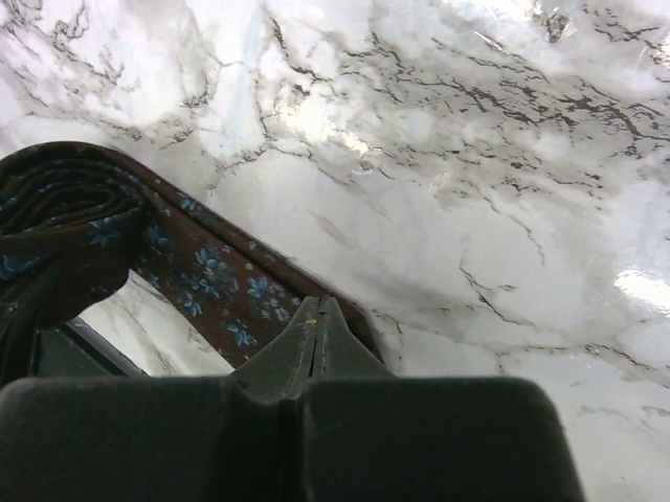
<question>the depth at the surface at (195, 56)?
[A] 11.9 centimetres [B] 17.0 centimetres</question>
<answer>[B] 17.0 centimetres</answer>
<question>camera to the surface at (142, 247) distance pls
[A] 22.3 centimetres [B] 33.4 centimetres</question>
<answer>[A] 22.3 centimetres</answer>
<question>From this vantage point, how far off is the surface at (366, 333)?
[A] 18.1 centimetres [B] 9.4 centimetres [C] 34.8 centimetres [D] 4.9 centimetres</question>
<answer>[A] 18.1 centimetres</answer>
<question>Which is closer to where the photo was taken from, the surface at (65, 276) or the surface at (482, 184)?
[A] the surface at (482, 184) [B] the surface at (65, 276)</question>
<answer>[A] the surface at (482, 184)</answer>
